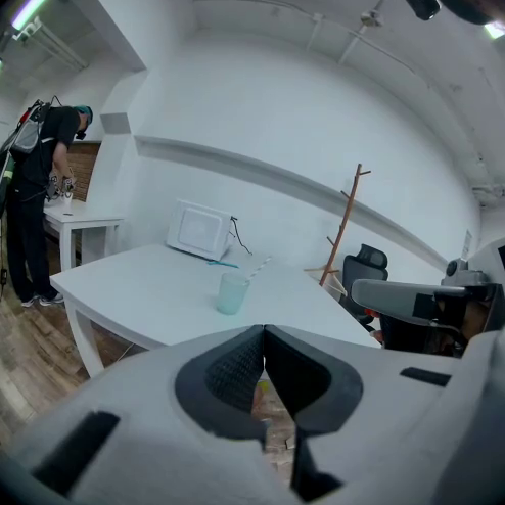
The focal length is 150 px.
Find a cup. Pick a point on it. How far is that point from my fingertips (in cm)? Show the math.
Where the fingertips would meet: pixel (272, 321), depth ~ 11.0 cm
Cup: pixel (233, 288), depth ~ 36.7 cm
Forward = object depth - fingertip depth = 36.7 - 11.0 = 25.7 cm
Right of the fingertips ~ -7.6 cm
Down from the fingertips ~ 4.1 cm
Distance = sqrt(forward**2 + right**2 + down**2) = sqrt(25.7**2 + (-7.6)**2 + 4.1**2) = 27.1 cm
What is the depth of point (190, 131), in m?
1.00
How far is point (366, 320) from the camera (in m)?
1.24
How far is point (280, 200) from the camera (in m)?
1.29
